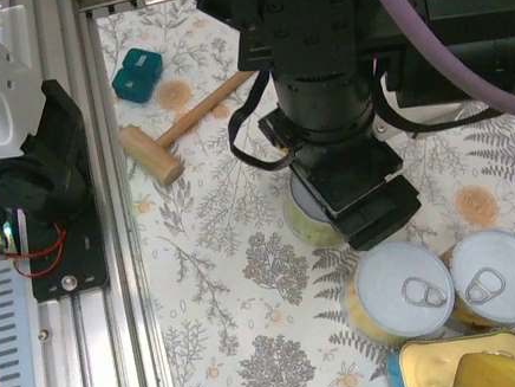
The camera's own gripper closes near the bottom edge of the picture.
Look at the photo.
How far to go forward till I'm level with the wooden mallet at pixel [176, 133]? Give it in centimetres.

Approximately 39.7 centimetres.

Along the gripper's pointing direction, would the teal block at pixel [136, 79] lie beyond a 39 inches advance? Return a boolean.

false

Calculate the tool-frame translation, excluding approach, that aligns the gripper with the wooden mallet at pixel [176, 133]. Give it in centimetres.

Go 4.4 centimetres to the left and 6.6 centimetres down.

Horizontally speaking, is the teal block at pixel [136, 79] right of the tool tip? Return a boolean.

false

